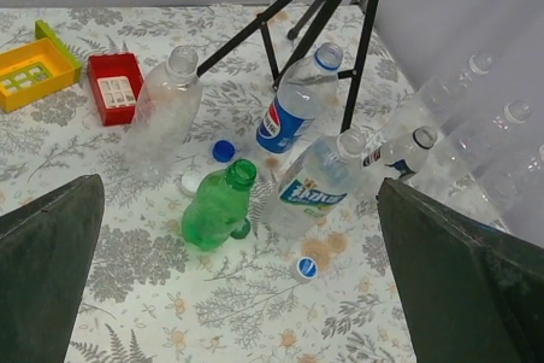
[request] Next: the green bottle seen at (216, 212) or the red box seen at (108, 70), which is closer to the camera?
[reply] the green bottle
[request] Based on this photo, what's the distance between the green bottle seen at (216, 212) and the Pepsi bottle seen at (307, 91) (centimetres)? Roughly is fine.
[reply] 17 centimetres
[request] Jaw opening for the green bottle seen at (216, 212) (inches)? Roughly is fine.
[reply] 2 inches
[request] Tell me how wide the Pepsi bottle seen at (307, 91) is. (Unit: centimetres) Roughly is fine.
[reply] 6 centimetres
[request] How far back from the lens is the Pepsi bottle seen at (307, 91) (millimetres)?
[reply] 532 millimetres
